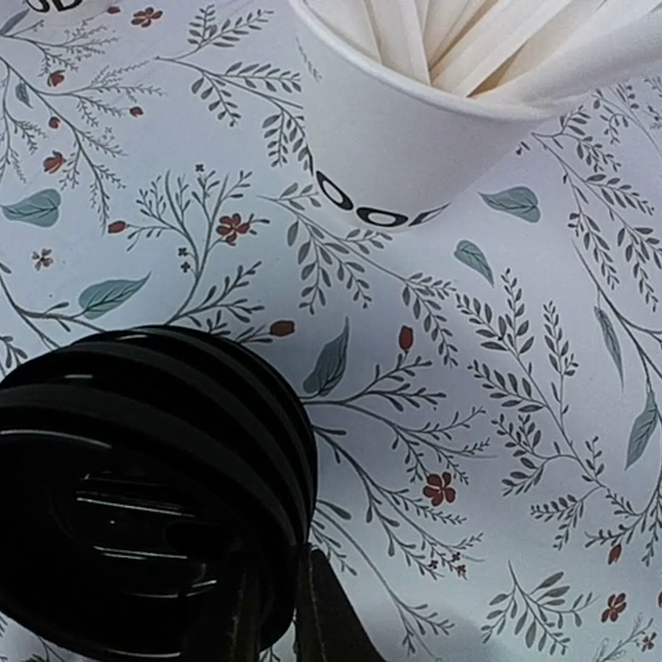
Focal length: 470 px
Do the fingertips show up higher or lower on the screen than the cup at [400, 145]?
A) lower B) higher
A
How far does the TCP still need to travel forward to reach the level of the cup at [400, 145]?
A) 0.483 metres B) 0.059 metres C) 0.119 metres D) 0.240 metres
B
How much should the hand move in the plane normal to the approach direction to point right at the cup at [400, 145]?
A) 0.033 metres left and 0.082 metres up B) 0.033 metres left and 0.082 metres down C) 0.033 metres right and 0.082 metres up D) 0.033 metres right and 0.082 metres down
C
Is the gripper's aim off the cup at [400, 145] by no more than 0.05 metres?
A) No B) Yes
A
